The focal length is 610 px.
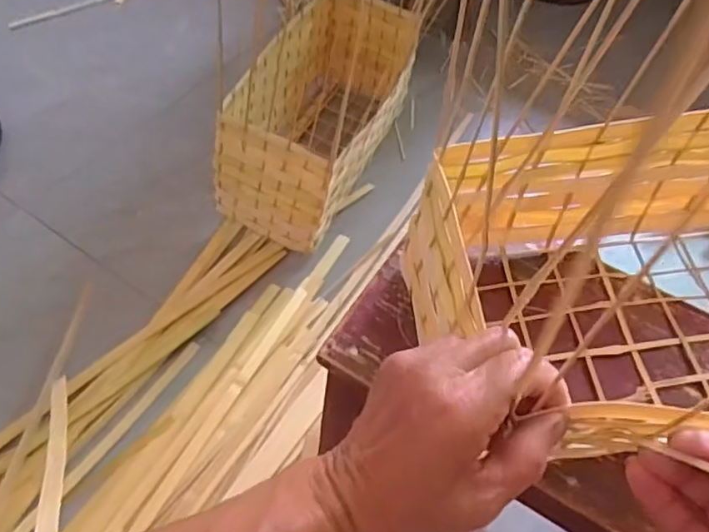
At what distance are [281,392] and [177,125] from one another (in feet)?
2.16

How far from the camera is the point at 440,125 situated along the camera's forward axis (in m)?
1.40

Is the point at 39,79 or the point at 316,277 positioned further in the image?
the point at 39,79

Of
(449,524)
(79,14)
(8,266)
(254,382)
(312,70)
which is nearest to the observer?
(449,524)

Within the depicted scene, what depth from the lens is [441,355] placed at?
0.30 meters

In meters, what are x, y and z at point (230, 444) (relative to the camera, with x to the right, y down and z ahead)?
(-0.157, 0.226, 0.775)

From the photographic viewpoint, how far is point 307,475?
0.31 m

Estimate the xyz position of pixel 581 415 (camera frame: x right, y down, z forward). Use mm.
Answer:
(117, 77, 317)

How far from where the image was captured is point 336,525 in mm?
284

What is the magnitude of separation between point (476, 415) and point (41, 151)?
98.3cm

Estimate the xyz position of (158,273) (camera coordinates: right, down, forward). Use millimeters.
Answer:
(-331, 13, 1034)

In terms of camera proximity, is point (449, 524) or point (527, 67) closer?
point (449, 524)

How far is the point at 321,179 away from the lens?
2.765ft

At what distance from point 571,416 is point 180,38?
1273mm

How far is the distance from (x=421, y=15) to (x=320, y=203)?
440 millimetres

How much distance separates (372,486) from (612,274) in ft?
1.09

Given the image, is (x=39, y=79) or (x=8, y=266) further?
(x=39, y=79)

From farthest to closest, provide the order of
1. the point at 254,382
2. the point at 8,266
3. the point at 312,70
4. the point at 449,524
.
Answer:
the point at 312,70 > the point at 8,266 > the point at 254,382 > the point at 449,524

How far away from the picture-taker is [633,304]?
503 mm

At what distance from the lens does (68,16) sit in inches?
50.58

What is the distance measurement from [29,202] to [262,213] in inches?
15.42

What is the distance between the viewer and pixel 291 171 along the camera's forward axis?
33.90 inches
